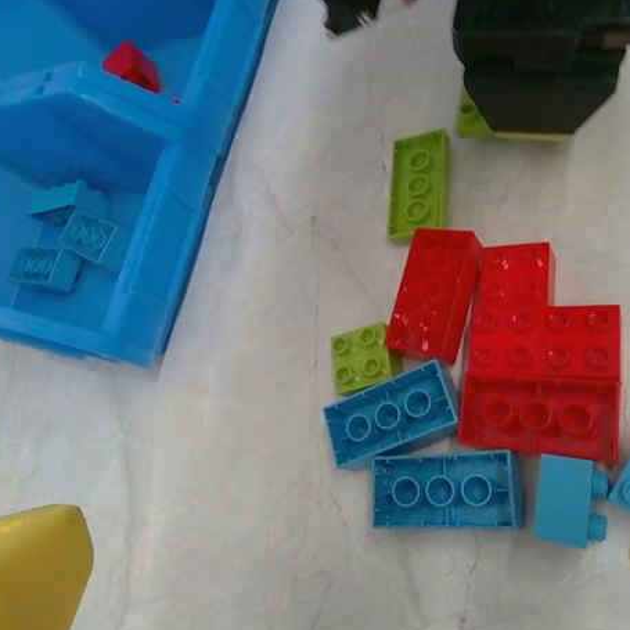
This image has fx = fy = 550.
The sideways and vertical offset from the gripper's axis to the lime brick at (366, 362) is 0.5 cm right and 6.0 cm down.
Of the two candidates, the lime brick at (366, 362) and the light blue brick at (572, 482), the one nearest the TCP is the light blue brick.
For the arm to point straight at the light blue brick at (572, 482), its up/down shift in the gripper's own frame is 6.8 cm down.
